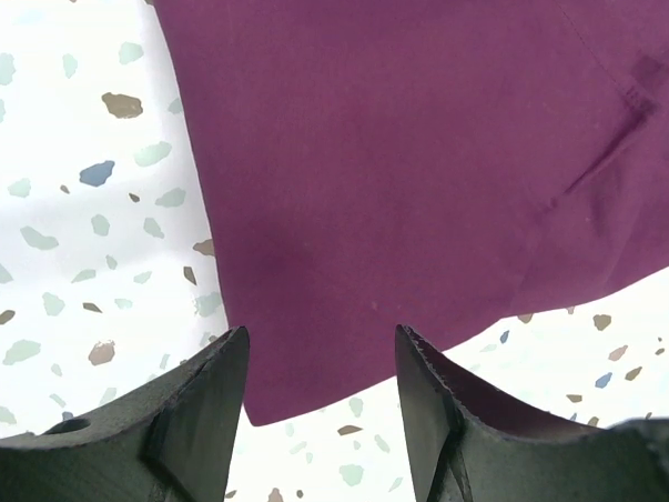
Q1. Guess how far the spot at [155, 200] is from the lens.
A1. Close to 24.6 cm.

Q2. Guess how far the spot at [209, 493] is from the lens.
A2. Close to 10.1 cm.

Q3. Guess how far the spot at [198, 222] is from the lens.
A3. Close to 25.4 cm.

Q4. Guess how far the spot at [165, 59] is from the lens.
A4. Close to 23.1 cm.

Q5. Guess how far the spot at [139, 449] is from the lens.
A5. Close to 6.6 cm.

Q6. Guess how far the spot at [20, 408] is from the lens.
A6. Close to 25.3 cm.

